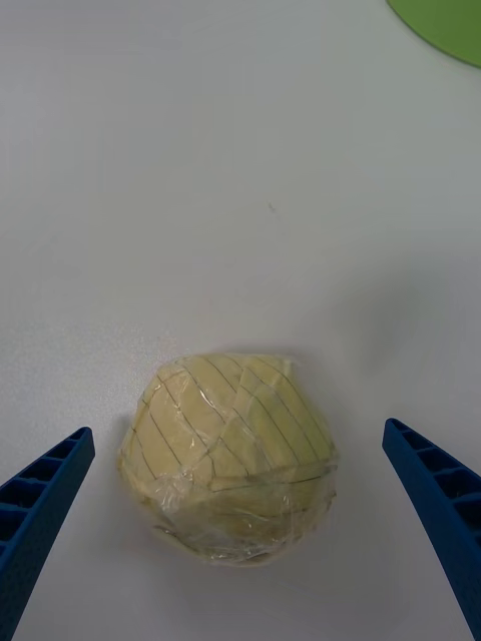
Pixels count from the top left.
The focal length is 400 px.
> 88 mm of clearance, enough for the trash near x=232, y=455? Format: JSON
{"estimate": true}
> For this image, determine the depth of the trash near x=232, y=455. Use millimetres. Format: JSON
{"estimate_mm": 100}
